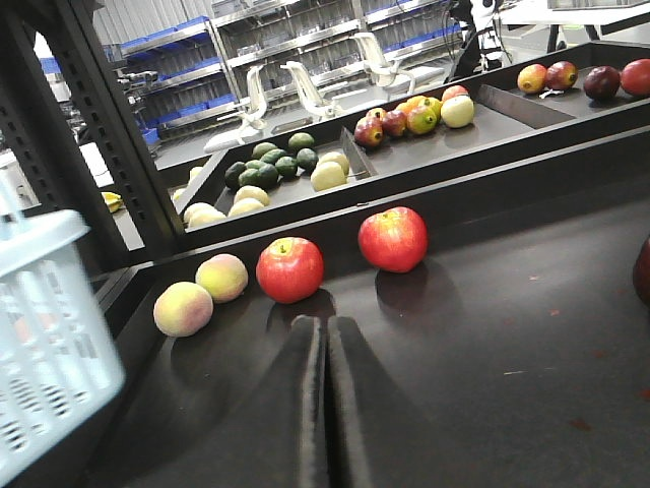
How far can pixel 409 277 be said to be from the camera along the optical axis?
0.706 meters

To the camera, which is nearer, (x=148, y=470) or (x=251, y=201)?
(x=148, y=470)

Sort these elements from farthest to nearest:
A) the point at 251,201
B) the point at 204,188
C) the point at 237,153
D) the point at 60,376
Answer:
the point at 237,153
the point at 204,188
the point at 251,201
the point at 60,376

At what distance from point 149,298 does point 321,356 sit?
79.9 centimetres

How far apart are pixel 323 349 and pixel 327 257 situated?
2.401ft

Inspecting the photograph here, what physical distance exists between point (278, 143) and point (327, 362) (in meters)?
1.512

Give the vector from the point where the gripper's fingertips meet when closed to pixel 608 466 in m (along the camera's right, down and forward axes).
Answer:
(0.209, 0.141, 0.247)

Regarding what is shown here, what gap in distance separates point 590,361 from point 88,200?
0.799m

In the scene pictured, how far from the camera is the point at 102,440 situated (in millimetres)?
583

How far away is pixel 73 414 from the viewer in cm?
37.1

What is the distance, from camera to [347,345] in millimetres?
101

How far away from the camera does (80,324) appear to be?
377 millimetres

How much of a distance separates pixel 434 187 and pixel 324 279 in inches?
8.91

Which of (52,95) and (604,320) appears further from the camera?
(52,95)

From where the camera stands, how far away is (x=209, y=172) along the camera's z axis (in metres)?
1.375

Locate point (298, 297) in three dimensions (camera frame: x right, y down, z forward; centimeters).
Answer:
(-3.4, 9.5, 71.7)

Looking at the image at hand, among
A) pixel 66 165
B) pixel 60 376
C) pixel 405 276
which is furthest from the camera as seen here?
pixel 66 165

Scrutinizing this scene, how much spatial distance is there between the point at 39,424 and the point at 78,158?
0.625 meters

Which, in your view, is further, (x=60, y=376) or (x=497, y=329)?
(x=497, y=329)

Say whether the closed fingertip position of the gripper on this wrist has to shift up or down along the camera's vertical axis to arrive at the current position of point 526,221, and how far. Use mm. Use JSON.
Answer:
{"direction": "up", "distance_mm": 44}

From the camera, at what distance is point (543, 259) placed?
2.104 ft

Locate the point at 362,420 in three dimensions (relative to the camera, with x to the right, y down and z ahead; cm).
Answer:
(0.6, 2.8, 7.5)

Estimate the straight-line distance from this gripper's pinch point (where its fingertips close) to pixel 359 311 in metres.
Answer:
0.551

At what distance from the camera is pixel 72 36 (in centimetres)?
74.8

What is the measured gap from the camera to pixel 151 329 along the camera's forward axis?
2.550 ft

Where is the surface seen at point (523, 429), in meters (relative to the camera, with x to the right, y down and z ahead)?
(0.167, 0.164, 0.419)

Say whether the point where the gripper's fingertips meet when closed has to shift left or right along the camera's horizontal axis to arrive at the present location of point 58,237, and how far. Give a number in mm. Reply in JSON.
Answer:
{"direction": "left", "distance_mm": 194}
